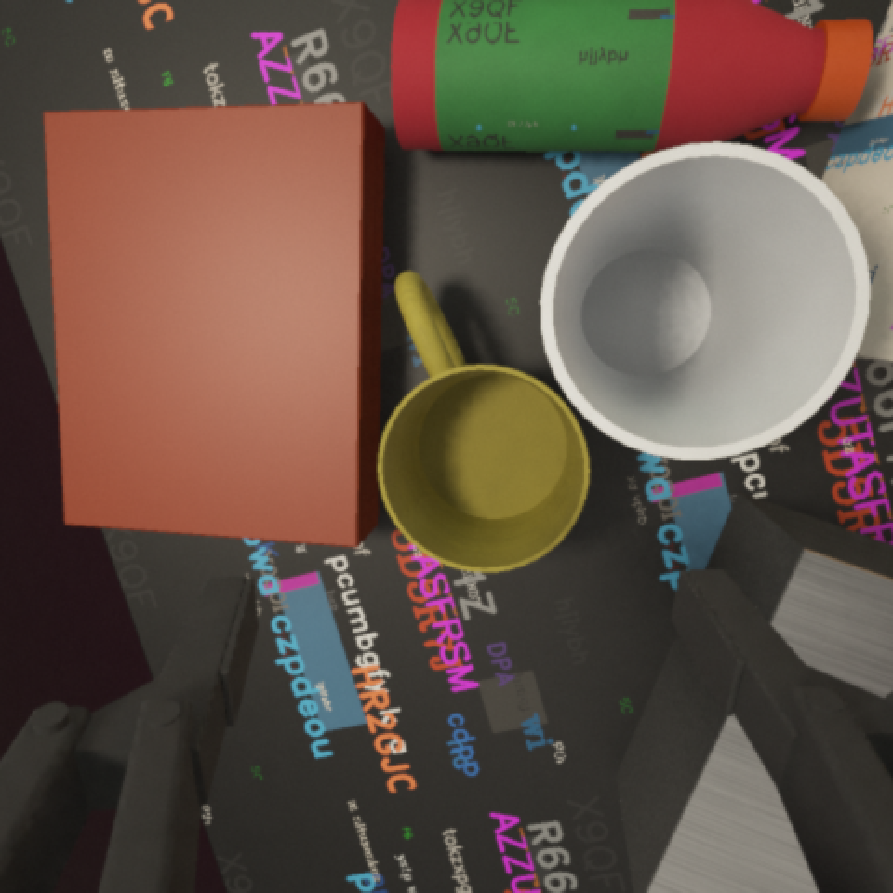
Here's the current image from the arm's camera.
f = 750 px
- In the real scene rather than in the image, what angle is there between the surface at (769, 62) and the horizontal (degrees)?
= 24
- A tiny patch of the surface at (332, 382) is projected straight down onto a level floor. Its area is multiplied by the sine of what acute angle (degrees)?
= 90
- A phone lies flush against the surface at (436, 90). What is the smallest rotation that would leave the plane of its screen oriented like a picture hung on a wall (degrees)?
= 63
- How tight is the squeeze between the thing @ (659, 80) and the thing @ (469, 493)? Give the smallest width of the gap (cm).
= 4.5
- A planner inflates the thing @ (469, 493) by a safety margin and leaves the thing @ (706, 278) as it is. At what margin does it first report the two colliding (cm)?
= 1.0
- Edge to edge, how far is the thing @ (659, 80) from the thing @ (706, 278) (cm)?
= 2.6
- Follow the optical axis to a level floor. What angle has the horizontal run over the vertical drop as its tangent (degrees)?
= 12
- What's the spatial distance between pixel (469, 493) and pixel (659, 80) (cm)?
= 16.4
